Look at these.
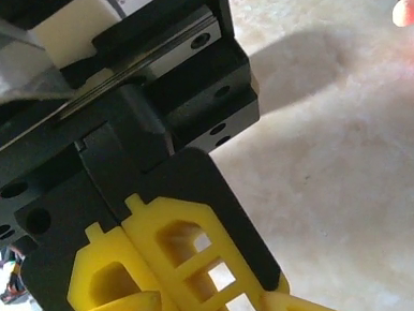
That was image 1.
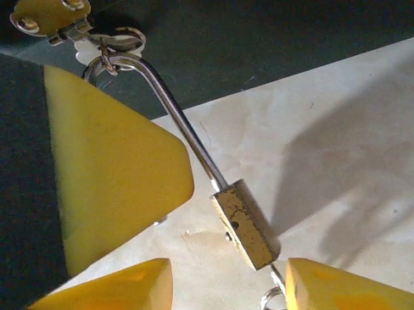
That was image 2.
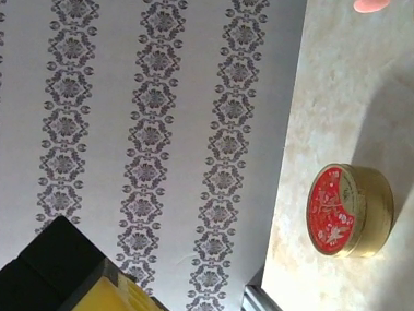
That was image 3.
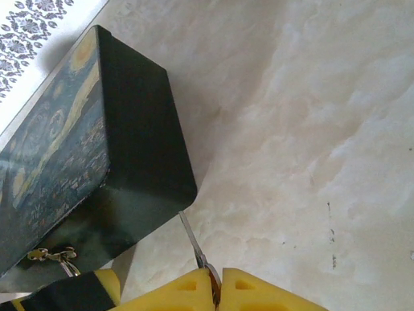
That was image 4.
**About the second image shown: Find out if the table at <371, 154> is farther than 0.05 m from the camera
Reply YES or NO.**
YES.

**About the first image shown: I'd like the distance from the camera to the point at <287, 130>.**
0.427 m.

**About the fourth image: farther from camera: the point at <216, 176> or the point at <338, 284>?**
The point at <216, 176>.

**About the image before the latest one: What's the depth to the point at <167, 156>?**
I'd estimate 0.712 m.

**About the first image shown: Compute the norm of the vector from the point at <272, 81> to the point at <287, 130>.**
Roughly 0.077 m.

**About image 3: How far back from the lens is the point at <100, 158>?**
It's about 0.684 m away.

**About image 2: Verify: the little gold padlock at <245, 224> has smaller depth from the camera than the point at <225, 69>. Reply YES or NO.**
YES.

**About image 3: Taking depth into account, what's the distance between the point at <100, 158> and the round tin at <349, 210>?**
My estimate is 0.406 m.

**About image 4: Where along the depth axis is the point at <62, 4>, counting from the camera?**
0.550 m.

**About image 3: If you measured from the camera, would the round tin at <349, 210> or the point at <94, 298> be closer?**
The point at <94, 298>, by the look of it.

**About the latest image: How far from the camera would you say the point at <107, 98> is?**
It's about 0.243 m away.

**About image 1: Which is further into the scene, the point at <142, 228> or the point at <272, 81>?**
Looks like the point at <272, 81>.

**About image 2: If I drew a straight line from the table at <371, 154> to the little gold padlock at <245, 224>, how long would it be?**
Straight line: 0.055 m.

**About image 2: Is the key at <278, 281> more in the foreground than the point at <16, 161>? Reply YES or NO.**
NO.

